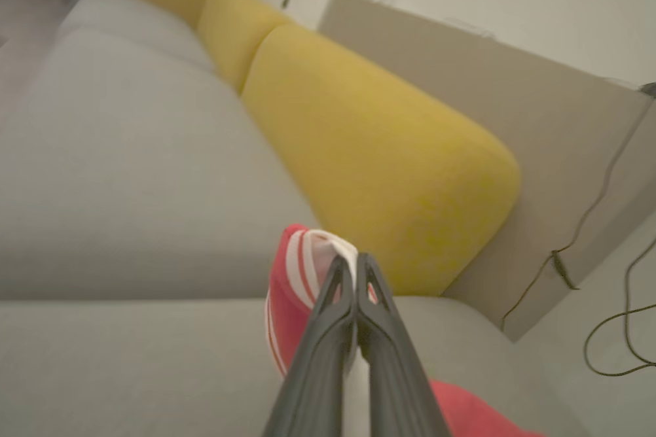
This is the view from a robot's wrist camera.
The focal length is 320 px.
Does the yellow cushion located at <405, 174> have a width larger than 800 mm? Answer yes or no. No.
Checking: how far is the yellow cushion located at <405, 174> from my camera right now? Roughly 595 mm.
